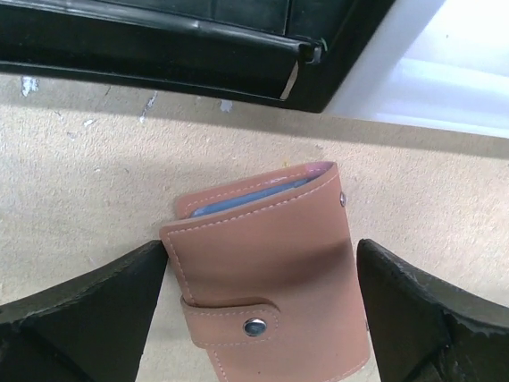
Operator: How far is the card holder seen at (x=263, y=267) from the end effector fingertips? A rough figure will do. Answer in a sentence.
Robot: The gap between the jaw tips and the card holder seen at (x=263, y=267) is about 1 centimeter.
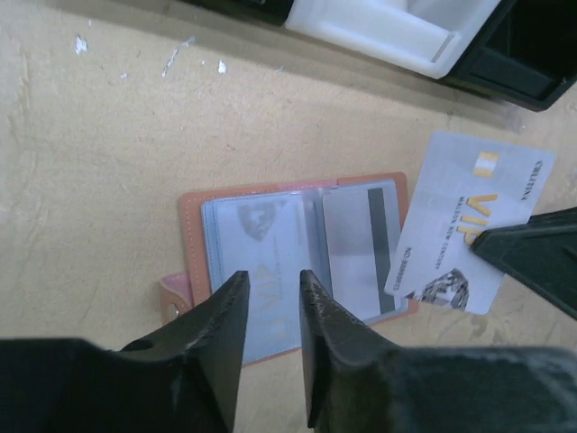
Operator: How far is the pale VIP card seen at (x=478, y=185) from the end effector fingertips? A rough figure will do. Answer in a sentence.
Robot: The gap between the jaw tips and the pale VIP card seen at (x=478, y=185) is about 10 centimeters.
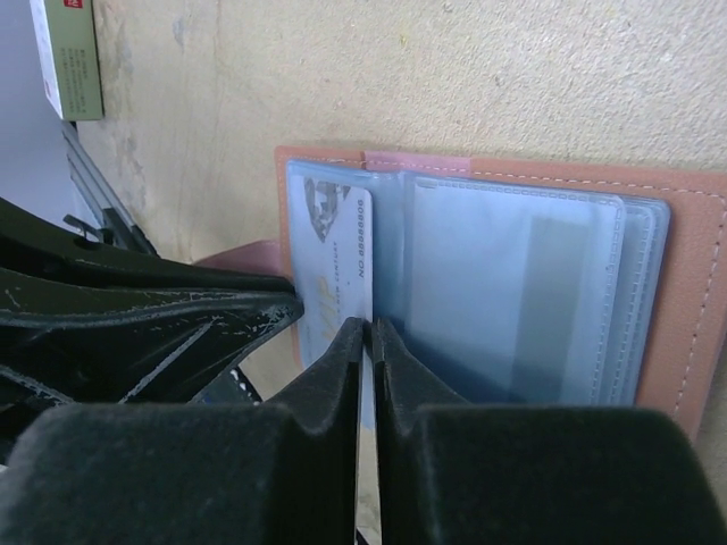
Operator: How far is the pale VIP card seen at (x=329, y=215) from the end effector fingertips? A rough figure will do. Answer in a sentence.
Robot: The gap between the jaw tips and the pale VIP card seen at (x=329, y=215) is about 4 centimeters.
